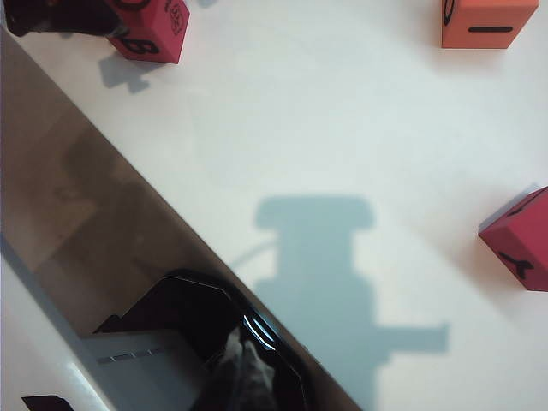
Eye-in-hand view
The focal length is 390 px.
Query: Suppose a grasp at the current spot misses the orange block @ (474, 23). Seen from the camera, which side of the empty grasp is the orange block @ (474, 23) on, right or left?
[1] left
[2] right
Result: 2
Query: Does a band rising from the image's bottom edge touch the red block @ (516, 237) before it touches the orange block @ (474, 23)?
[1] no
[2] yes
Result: 2
